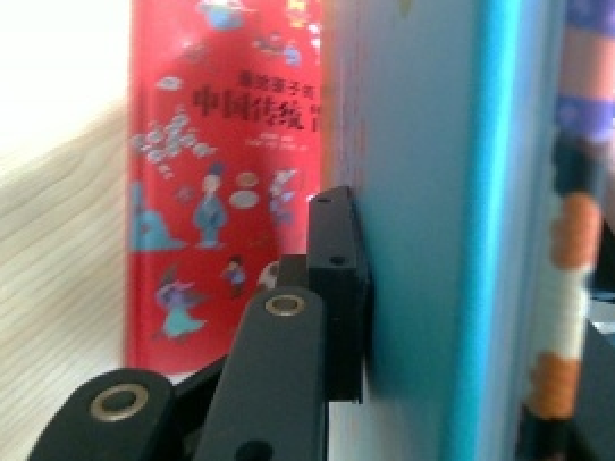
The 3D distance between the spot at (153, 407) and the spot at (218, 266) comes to 23 centimeters.
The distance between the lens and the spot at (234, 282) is 30 centimeters.
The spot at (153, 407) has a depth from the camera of 6 centimeters.
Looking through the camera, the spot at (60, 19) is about 25 centimeters away.
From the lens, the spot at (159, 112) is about 27 centimeters away.
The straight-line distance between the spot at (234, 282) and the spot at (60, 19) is 17 centimeters.
